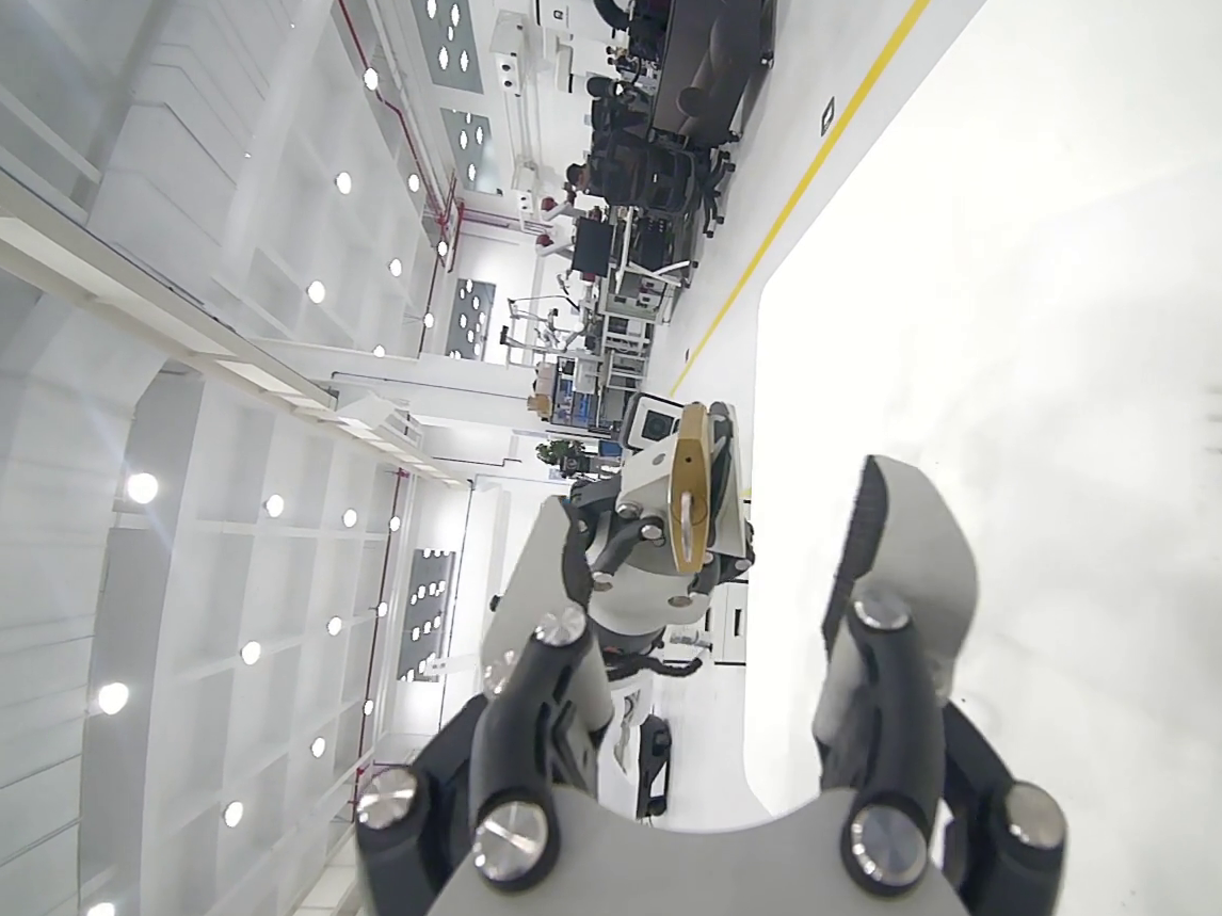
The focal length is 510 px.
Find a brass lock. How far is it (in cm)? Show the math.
Location: (692, 489)
Opposite edges: (689, 405), (689, 573)
Size in the image = 573 − 405 = 168 px
Physical size ≈ 5.7 cm
Depth = focal length × physical size ÷ size in the image = 510 × 5.7 ÷ 168 = 17.3 cm
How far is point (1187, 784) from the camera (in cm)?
15.6
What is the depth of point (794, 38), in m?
2.643
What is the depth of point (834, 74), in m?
2.102
